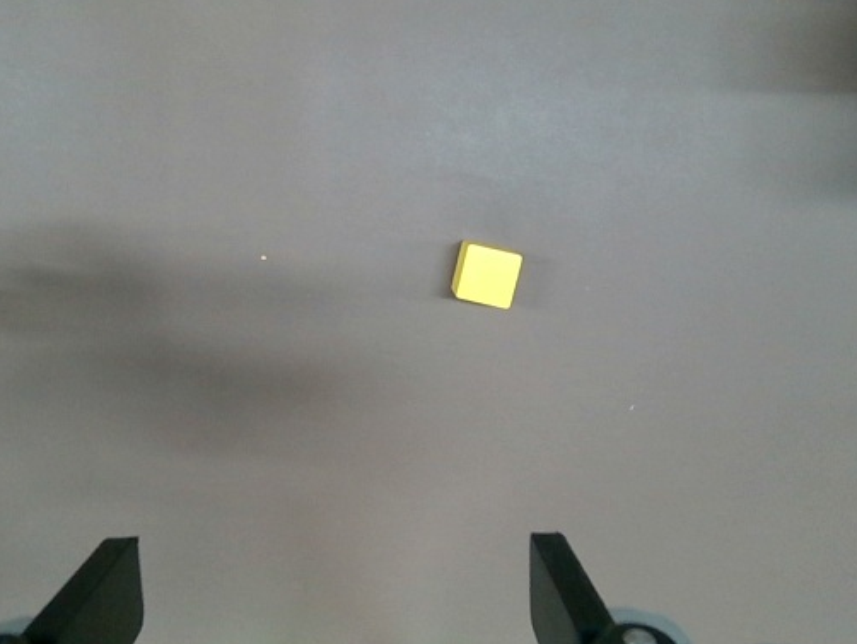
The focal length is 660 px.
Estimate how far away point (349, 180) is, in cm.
62.1
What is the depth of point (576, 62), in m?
0.595
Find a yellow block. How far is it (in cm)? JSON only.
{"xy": [487, 270], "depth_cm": 58.7}
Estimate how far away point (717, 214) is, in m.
0.616
